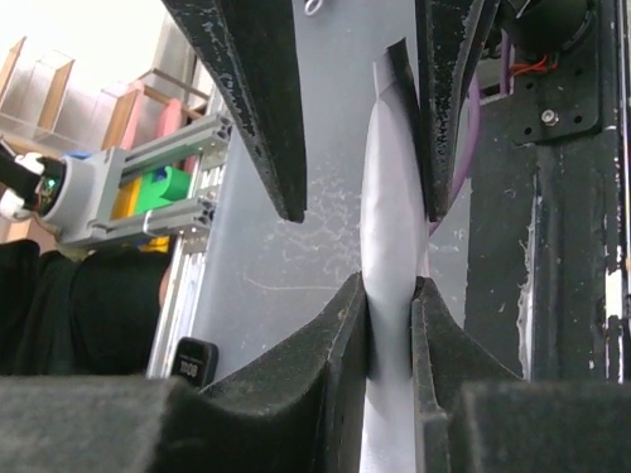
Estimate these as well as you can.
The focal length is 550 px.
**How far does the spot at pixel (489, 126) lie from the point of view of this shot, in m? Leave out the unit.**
0.436

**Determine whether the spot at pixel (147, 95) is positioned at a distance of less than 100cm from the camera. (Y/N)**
N

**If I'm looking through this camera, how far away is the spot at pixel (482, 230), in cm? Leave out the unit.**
41.2

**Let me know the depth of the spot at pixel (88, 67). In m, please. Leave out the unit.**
2.490

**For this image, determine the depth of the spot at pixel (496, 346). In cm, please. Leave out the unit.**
37.7

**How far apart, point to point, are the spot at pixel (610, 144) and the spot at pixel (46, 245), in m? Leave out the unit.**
1.102

